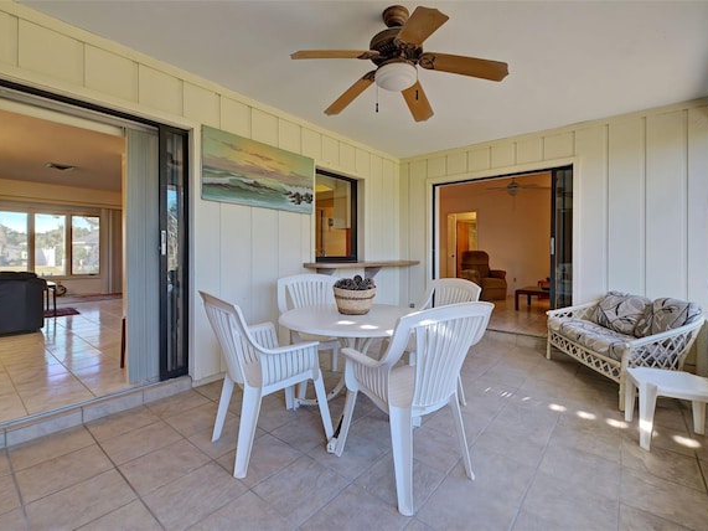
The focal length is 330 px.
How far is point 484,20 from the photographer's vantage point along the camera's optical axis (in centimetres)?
189

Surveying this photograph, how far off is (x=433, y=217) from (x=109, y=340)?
4.40 m

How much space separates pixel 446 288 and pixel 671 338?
1.59m

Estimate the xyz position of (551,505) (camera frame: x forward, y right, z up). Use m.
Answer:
(1.40, 0.87, -1.06)

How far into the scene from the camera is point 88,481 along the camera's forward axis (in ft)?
5.39

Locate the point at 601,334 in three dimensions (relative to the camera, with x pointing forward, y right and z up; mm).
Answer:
(2687, 2116, -586)

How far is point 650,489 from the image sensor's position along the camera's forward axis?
1473mm

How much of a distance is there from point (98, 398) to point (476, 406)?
8.76ft

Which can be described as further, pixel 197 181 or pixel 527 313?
pixel 527 313

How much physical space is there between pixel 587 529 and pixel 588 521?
48 mm

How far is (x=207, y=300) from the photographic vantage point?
1742mm

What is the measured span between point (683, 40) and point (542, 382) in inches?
102

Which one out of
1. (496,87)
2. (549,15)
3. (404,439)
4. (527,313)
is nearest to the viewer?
(404,439)

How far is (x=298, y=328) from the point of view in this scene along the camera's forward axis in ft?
6.17

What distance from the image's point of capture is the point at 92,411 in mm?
2247

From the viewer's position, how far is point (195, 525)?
4.46 feet

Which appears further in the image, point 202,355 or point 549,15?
point 202,355

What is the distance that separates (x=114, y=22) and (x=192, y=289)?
1810 millimetres

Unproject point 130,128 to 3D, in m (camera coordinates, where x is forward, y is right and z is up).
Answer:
(2.49, -1.64, 1.01)

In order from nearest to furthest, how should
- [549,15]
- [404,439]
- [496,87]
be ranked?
[404,439] < [549,15] < [496,87]

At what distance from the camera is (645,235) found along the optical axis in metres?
3.02

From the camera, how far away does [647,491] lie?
1.46 meters
